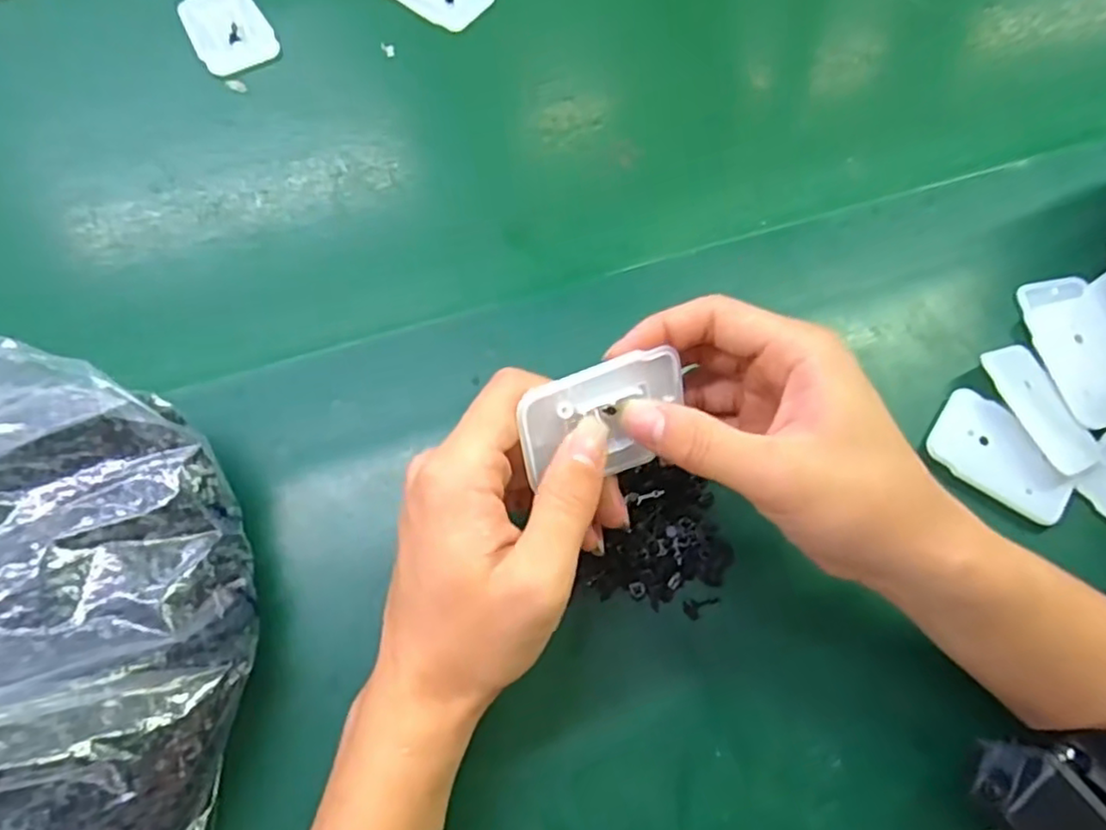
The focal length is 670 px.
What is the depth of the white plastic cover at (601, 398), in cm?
24.9
